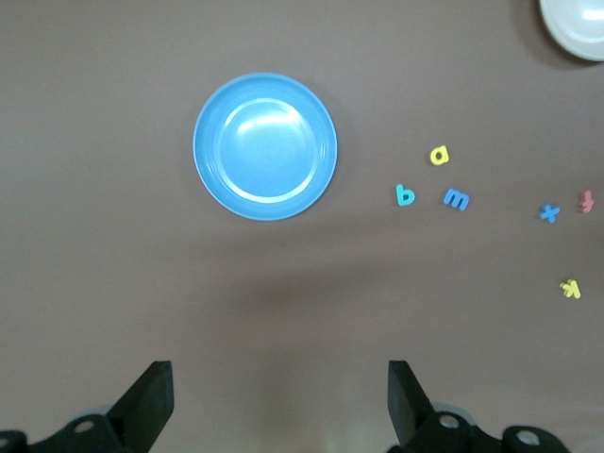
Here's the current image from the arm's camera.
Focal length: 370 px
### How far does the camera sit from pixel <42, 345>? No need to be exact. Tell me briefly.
Somewhere near 58 cm.

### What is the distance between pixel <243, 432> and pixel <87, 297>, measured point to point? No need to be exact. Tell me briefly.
About 34 cm, straight-line.

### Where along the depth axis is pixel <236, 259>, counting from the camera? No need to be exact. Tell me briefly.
The camera is 56 cm from pixel <236, 259>.

